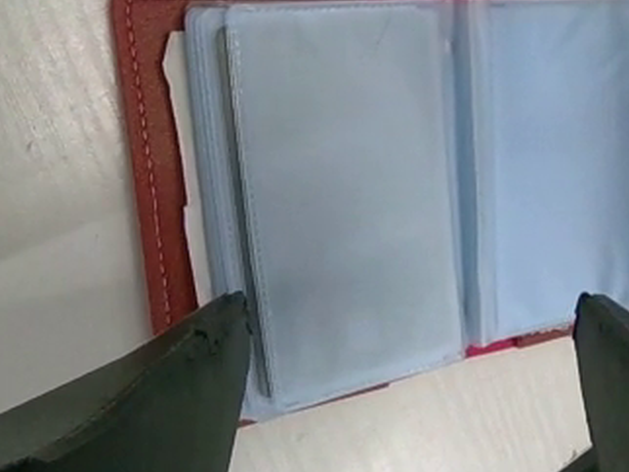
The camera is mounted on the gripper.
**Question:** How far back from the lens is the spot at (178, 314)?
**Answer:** roughly 178 mm

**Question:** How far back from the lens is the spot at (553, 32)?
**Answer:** roughly 202 mm

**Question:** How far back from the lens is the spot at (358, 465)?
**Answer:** roughly 209 mm

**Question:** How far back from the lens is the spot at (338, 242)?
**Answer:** roughly 186 mm

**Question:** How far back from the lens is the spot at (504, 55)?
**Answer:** roughly 198 mm

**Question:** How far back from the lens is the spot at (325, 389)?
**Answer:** roughly 189 mm

